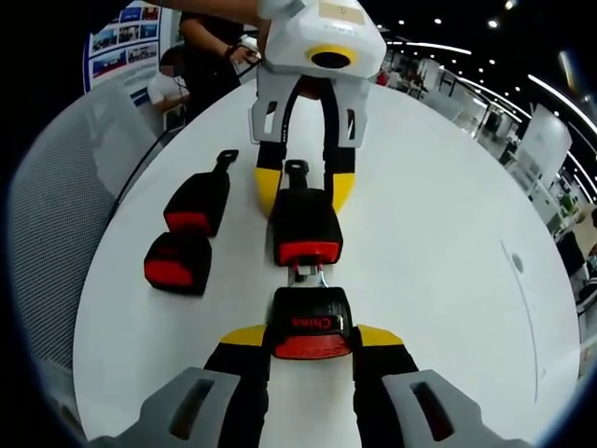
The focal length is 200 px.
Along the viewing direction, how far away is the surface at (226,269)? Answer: roughly 0.151 metres
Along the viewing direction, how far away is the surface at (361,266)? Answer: roughly 0.165 metres
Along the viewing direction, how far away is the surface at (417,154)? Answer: roughly 0.335 metres
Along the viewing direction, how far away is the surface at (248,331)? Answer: roughly 0.090 metres
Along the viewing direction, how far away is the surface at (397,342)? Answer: roughly 0.077 metres
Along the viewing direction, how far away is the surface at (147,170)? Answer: roughly 0.230 metres
